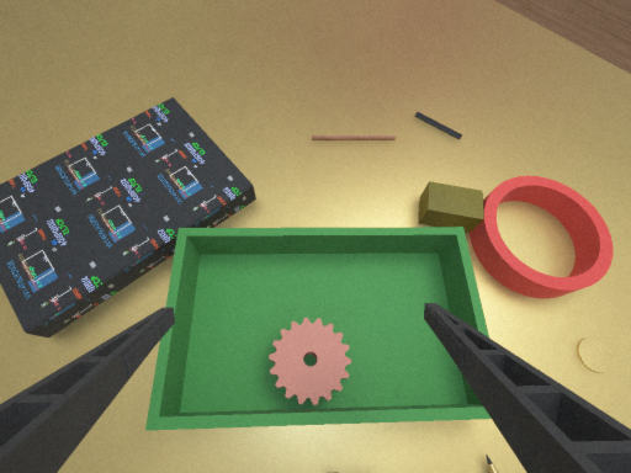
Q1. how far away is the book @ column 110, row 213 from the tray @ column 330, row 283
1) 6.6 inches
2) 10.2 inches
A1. 1) 6.6 inches

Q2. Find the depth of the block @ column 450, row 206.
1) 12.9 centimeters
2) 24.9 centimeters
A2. 2) 24.9 centimeters

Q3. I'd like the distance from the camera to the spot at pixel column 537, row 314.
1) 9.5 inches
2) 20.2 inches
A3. 1) 9.5 inches

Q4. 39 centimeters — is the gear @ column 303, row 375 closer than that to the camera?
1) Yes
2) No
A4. 1) Yes

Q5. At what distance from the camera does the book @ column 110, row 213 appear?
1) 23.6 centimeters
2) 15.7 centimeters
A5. 1) 23.6 centimeters

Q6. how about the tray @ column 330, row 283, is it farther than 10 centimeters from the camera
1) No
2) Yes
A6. 2) Yes

